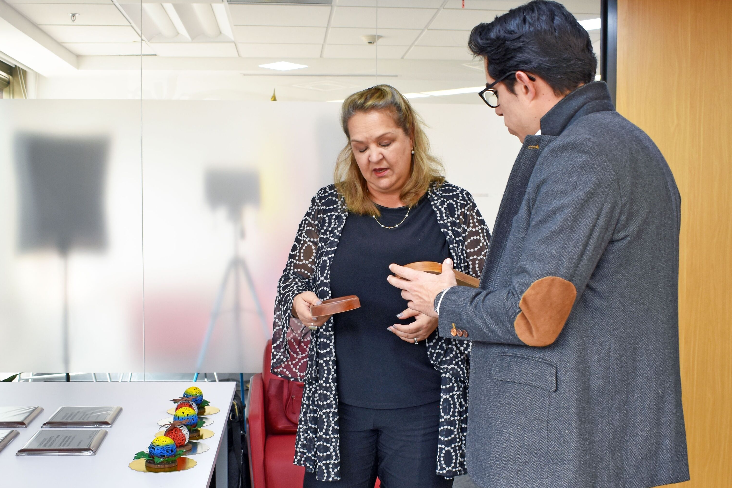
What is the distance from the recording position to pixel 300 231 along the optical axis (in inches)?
80.6

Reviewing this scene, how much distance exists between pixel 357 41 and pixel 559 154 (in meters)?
2.38

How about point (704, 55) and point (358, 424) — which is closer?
point (358, 424)

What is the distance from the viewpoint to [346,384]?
1862 millimetres

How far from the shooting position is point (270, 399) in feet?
10.7

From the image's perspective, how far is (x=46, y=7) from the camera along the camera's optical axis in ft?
11.3

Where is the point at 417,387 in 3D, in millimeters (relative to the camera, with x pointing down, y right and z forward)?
(347, 123, 1822)

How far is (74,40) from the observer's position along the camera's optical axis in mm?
3464

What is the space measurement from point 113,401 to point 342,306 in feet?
3.63

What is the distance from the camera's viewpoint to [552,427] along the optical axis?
4.29 feet

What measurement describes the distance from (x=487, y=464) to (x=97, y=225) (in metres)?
2.60

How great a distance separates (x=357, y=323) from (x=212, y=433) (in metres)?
0.56

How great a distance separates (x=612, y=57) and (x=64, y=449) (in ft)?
9.65

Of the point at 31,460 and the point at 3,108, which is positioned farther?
the point at 3,108

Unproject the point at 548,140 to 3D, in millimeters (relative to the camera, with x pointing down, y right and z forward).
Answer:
(-188, 333, 1411)

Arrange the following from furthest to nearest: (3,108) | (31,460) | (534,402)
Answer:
(3,108) → (31,460) → (534,402)

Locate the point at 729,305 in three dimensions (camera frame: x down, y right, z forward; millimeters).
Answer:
(295, 1736, 3654)

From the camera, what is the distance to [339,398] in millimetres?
1867

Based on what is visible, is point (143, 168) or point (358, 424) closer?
point (358, 424)

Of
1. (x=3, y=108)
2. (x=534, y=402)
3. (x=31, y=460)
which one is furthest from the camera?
(x=3, y=108)

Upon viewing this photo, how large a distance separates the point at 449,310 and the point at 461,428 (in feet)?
1.59

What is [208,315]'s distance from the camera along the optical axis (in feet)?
11.5

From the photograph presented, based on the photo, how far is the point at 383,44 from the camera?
355 centimetres
